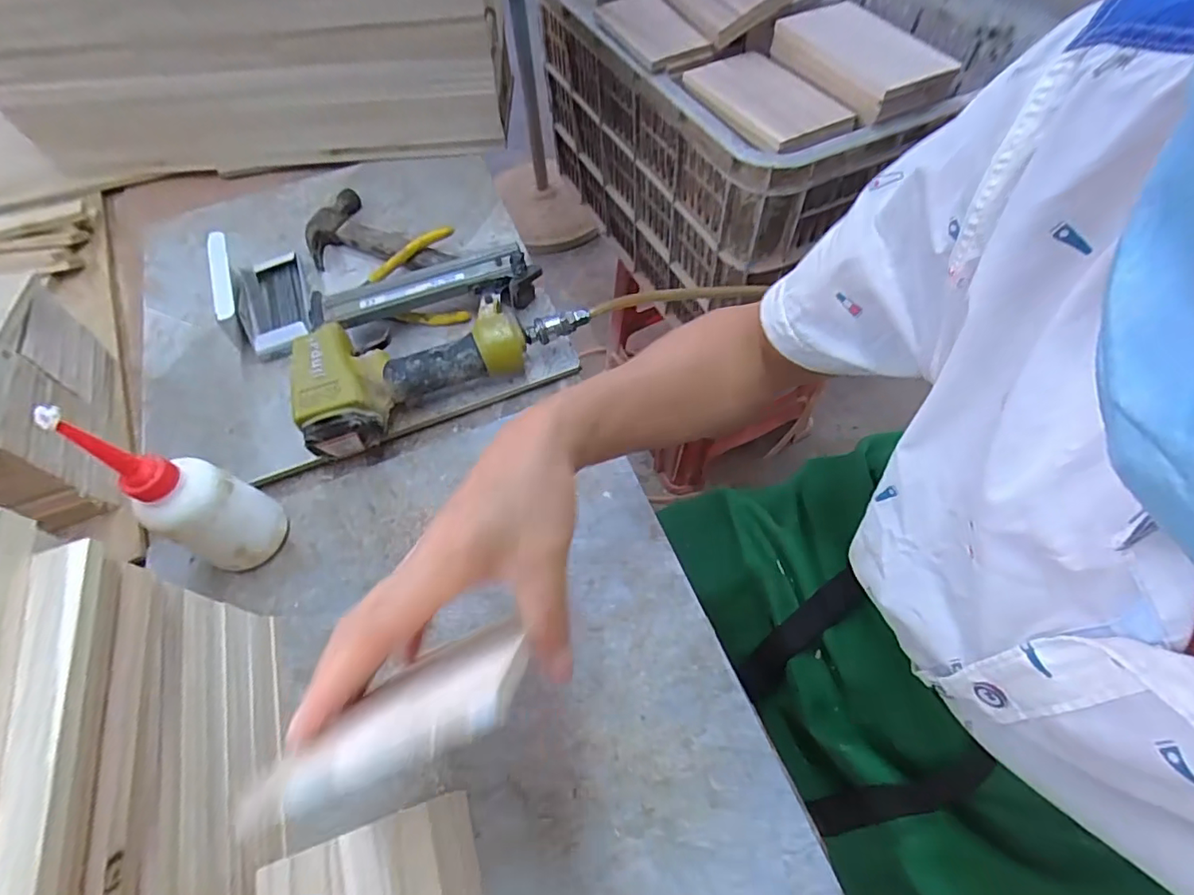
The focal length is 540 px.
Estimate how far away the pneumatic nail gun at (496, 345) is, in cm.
50.4
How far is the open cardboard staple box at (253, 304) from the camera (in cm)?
52.9
